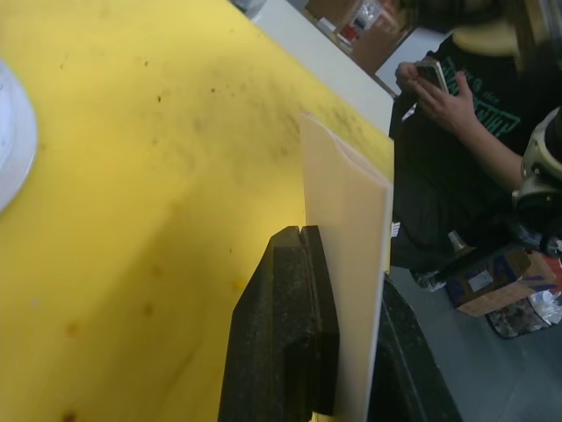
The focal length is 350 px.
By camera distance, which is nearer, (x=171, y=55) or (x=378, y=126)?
(x=171, y=55)

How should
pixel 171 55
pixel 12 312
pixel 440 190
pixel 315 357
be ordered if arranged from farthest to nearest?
pixel 440 190
pixel 171 55
pixel 12 312
pixel 315 357

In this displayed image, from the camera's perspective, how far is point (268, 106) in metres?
0.250

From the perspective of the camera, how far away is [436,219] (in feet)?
3.009

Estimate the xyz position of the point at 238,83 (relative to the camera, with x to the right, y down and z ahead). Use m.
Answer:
(-0.031, -0.091, 0.244)

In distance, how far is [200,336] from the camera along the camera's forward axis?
0.402 ft

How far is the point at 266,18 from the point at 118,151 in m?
0.340

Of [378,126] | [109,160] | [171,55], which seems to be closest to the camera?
[109,160]

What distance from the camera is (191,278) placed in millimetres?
134

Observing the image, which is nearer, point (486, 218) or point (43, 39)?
point (43, 39)

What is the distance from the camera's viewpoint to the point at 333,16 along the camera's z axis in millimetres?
1252

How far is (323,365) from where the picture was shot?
0.061 metres

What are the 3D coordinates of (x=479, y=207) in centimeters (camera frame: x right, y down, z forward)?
(51.7, -1.3, 90.2)

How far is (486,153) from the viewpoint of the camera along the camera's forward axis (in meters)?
0.799

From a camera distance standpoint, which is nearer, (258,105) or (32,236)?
(32,236)

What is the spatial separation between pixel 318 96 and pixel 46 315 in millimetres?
278

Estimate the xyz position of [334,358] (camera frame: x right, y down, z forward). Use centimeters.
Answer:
(0.9, 2.6, 6.1)

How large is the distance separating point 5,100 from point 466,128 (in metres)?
0.876

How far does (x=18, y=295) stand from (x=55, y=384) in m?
0.027

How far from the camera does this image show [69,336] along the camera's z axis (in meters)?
0.099

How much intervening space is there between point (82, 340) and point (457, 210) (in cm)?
97.0

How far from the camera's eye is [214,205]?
16.4 centimetres
